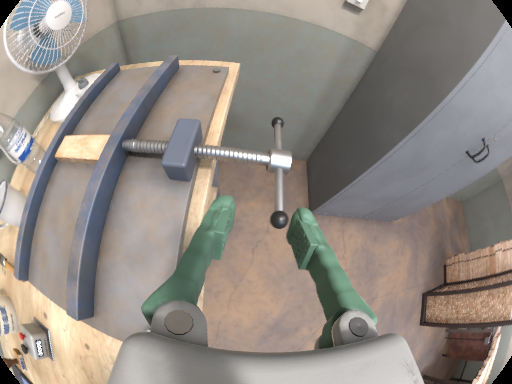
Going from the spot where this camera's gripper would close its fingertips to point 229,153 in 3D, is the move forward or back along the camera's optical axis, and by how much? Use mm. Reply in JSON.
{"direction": "forward", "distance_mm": 98}

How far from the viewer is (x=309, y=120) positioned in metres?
1.029

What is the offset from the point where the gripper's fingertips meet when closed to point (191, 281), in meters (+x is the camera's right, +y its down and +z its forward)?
(-0.030, 0.014, -0.071)

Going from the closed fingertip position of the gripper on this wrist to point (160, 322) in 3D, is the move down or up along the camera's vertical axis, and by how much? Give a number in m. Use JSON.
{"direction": "down", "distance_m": 0.020}

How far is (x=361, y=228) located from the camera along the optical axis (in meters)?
1.276

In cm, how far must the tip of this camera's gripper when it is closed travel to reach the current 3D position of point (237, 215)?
105.9

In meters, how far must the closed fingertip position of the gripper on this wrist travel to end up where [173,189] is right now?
0.155

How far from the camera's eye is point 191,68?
352 millimetres

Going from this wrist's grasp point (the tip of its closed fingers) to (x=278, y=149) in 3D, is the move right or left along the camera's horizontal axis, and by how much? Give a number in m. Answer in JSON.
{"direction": "right", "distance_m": 0.026}

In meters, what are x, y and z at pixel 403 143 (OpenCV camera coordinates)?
(0.514, -0.169, 0.478)

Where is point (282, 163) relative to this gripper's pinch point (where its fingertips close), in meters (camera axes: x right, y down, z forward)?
(0.030, -0.058, 0.099)

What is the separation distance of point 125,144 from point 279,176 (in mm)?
228

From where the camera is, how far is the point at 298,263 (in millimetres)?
107

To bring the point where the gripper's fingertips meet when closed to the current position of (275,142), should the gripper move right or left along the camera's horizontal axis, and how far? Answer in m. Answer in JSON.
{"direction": "right", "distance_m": 0.024}

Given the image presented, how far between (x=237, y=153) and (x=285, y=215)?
10.1cm

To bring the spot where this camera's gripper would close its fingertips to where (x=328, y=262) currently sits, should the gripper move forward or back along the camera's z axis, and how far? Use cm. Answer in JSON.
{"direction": "back", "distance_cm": 4.6}

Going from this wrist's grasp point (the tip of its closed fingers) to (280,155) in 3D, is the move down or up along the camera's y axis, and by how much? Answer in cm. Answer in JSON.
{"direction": "up", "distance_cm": 6.8}

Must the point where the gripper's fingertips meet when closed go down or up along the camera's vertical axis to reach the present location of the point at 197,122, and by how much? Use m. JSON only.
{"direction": "up", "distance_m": 0.115}

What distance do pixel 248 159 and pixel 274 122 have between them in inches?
3.67

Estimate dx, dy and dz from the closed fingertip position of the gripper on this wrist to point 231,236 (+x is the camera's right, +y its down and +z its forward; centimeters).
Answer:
(-15.8, 25.8, 98.4)
